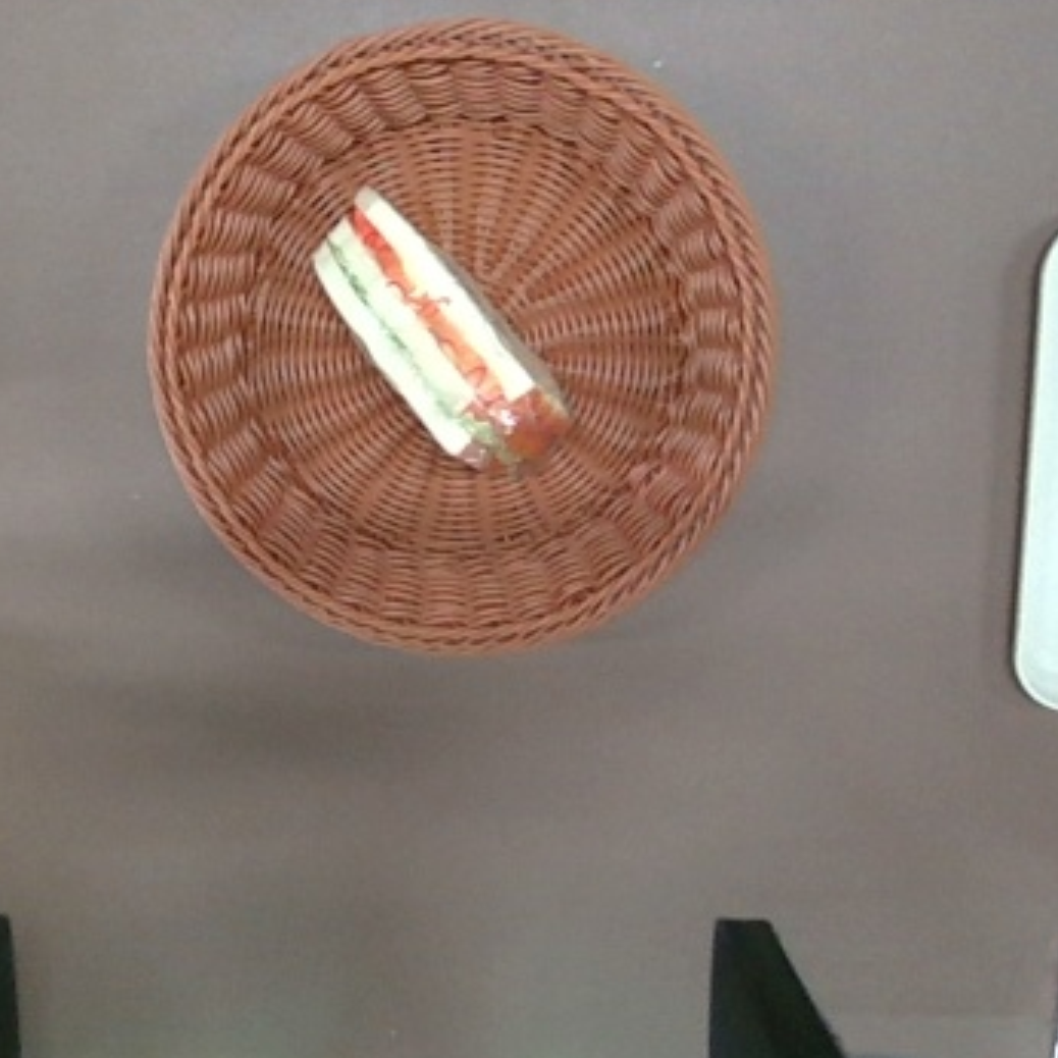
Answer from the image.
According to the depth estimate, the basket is 59 centimetres from the camera.
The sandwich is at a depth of 50 centimetres.
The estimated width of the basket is 29 centimetres.
